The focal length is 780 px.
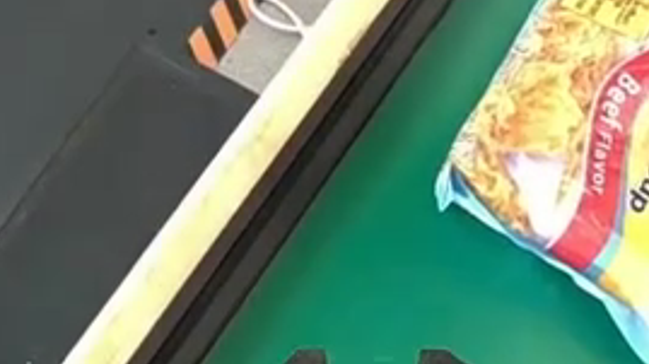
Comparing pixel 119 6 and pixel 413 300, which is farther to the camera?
pixel 119 6

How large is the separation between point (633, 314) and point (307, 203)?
128 mm

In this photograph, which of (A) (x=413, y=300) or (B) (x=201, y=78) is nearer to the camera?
(A) (x=413, y=300)

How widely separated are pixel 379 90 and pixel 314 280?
8.2 centimetres

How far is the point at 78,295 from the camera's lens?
0.632 metres

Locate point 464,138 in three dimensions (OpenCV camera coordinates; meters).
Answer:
(0.051, -0.015, 0.293)

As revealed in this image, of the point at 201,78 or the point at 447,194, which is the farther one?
the point at 201,78

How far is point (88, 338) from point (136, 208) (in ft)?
1.266

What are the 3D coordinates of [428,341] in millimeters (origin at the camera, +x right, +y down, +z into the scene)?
(39, 61, 296)

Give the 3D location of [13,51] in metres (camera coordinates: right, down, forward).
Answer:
(-0.484, -0.201, 1.218)

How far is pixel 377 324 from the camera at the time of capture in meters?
0.297

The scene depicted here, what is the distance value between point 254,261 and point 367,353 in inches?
2.17

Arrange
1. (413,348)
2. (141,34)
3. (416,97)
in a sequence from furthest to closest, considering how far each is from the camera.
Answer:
(141,34)
(416,97)
(413,348)

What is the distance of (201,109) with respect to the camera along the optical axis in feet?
2.294

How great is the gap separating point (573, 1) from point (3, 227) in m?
0.509

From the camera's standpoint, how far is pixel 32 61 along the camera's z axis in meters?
1.214

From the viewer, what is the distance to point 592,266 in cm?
28.6

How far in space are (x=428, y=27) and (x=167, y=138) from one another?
1.297 ft

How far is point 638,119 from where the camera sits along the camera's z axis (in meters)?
0.299

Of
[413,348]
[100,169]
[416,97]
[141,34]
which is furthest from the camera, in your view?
[141,34]

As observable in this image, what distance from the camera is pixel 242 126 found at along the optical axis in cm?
31.9

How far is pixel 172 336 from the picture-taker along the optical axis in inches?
10.92

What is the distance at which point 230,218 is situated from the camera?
294 mm
